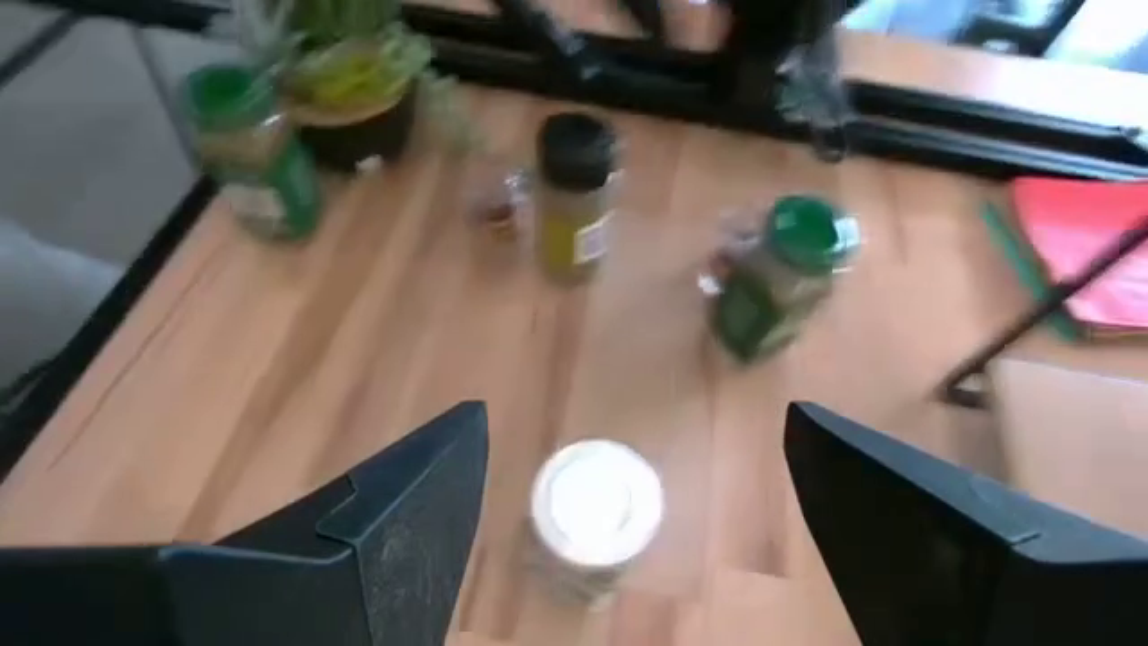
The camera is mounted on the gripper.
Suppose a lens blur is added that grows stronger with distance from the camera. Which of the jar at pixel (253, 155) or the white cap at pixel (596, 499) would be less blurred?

the white cap

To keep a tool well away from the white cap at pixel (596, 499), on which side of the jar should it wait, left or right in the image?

left

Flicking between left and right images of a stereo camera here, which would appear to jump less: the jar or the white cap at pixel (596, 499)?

the jar

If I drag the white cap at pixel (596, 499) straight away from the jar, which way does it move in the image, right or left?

right

